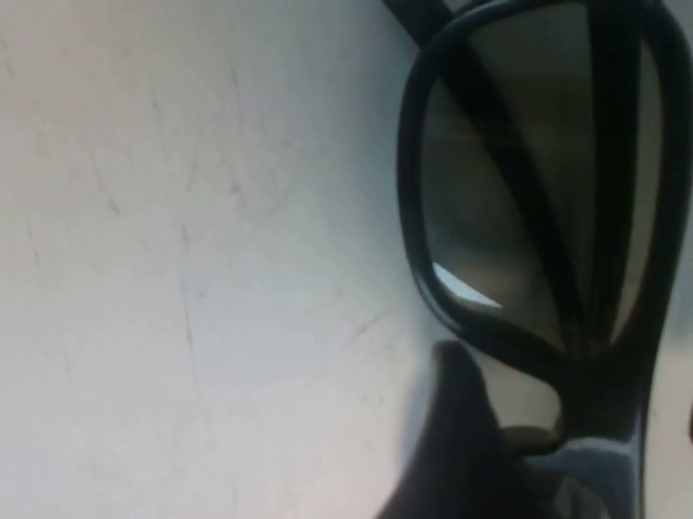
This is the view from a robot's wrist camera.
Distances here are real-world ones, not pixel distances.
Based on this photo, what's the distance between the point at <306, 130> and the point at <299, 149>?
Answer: approx 4 millimetres
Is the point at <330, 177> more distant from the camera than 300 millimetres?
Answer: No
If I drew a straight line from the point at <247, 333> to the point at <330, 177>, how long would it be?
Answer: That's roughly 38 millimetres.
